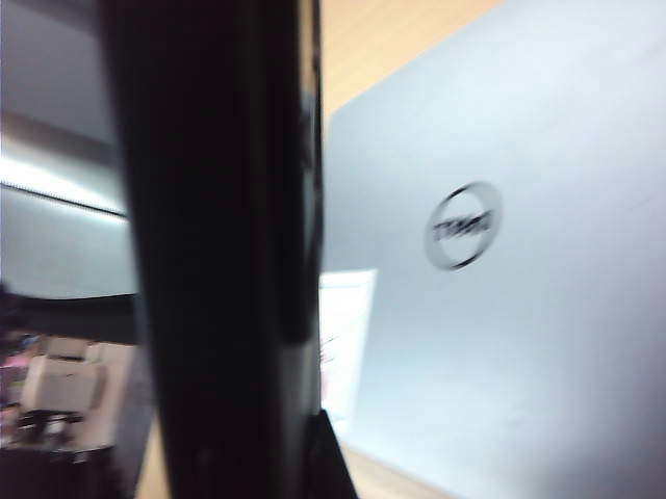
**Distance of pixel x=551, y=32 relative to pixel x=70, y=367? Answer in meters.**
About 4.029m

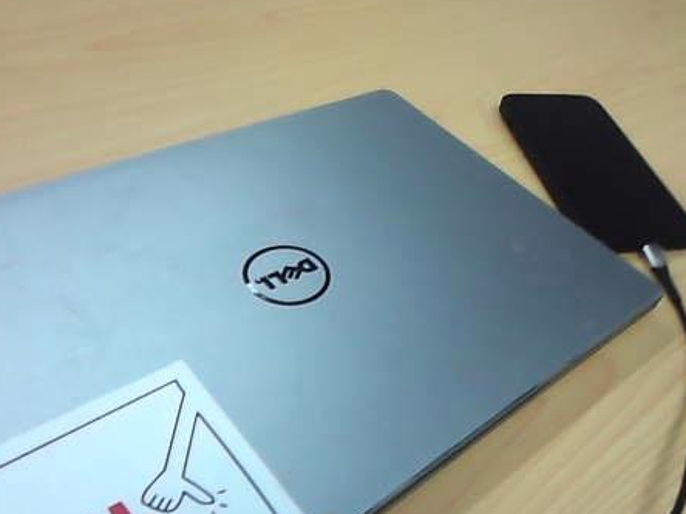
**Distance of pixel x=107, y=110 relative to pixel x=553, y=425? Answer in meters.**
About 0.325m

